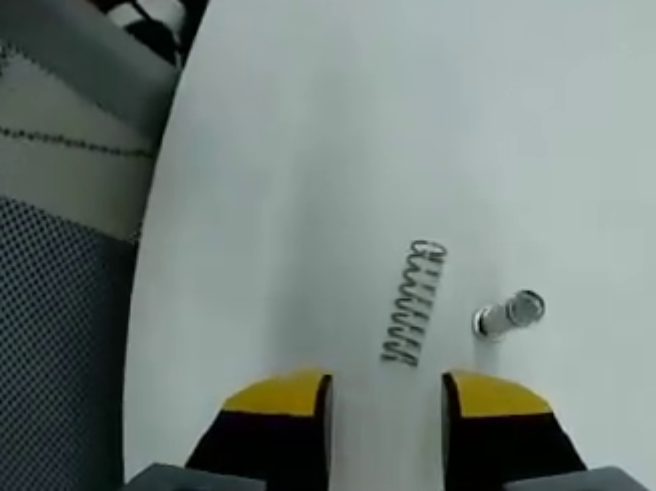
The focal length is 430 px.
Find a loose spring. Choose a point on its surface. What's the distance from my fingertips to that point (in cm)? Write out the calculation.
Where the fingertips would meet: at (383, 387), depth ≈ 12.5 cm
Loose spring: at (412, 301), depth ≈ 17.5 cm
Ahead = object depth − fingertip depth = 17.5 − 12.5 = 5.0 cm
Right of the fingertips ≈ 1.3 cm
Down from the fingertips ≈ -1.6 cm
Distance = √(ahead² + right² + down²) = √(5.0² + 1.3² + (-1.6)²) = 5.4 cm
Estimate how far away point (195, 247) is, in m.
0.193
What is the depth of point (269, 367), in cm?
16.9
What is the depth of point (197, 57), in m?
0.241
